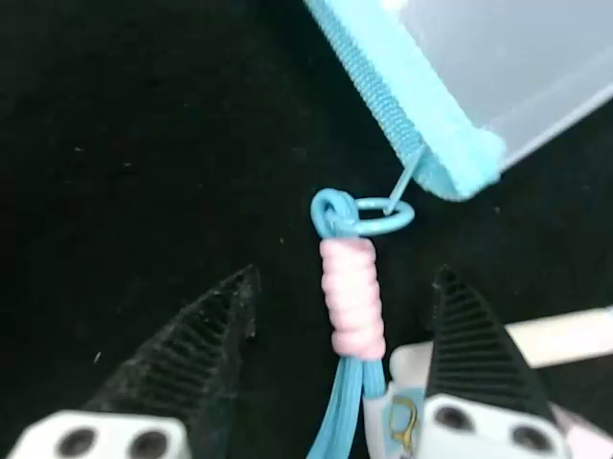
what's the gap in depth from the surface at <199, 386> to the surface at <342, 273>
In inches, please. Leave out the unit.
1.3

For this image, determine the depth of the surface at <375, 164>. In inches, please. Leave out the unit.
5.0

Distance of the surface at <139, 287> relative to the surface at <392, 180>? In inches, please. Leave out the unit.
3.2

